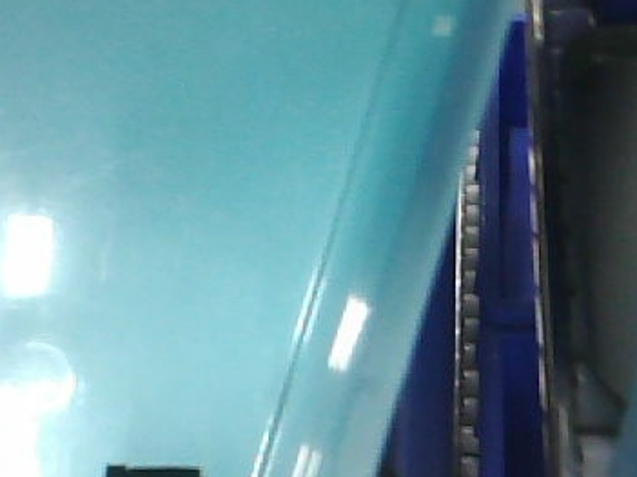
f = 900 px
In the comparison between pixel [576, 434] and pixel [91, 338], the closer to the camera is pixel [91, 338].
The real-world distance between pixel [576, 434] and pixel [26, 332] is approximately 27.1 cm.
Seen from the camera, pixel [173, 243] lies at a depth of 19.3 cm.
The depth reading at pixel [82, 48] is 19.8 cm.
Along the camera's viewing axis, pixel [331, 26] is 20.6 cm out.
